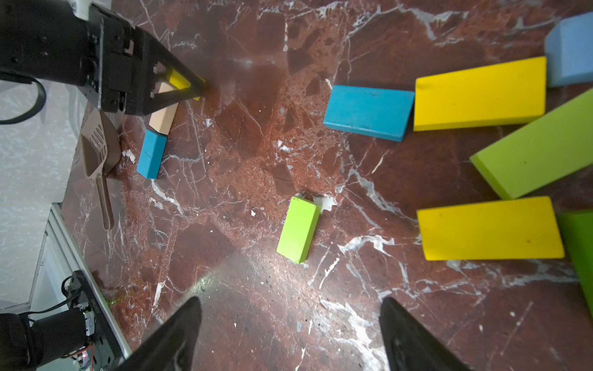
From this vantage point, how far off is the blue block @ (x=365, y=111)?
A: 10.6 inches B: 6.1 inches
B
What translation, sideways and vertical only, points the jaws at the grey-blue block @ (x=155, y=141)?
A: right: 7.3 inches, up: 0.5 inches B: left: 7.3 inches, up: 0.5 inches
B
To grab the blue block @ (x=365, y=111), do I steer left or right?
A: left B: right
B
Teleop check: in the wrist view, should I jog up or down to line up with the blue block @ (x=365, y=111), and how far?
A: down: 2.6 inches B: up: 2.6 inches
B
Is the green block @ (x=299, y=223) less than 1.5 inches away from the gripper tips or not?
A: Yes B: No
B
